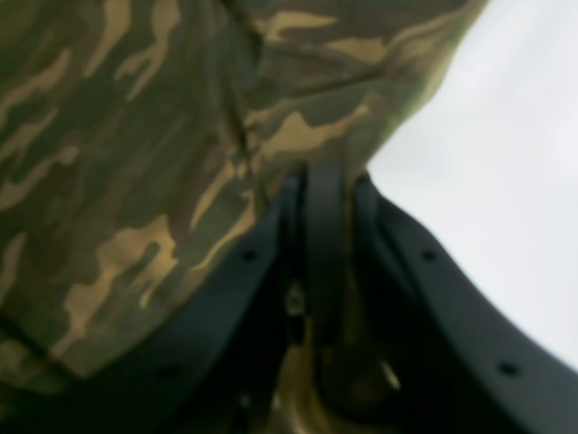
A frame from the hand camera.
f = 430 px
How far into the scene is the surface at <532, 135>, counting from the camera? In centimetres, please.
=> 19 centimetres
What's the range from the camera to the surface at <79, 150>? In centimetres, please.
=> 22 centimetres
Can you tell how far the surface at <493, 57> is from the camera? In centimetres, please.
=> 19 centimetres
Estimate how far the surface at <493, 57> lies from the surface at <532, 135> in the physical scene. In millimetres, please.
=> 42 millimetres
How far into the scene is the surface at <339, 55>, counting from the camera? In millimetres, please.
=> 182 millimetres
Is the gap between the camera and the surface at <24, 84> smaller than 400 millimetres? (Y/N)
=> Y
